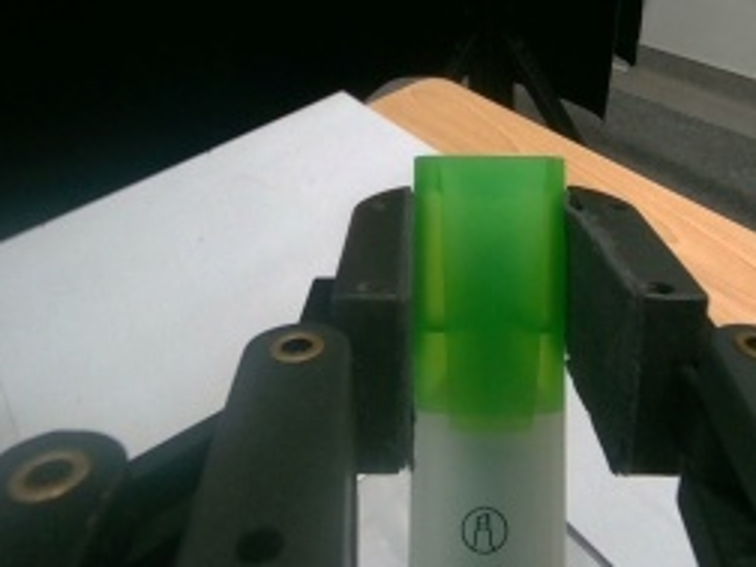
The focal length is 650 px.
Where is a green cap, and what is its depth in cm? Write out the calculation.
Position in the image: (487, 199)
Opposite edges: (490, 157), (490, 427)
Size in the image = 427 − 157 = 270 px
Actual size ≈ 3.4 cm
Distance from the camera = focal length × actual size ÷ size in the image = 650 × 3.4 ÷ 270 = 8.2 cm
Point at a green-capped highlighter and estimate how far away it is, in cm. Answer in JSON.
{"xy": [487, 511], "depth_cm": 8.0}
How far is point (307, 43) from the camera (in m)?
1.026
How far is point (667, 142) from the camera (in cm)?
160.4
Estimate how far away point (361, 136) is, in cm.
49.4
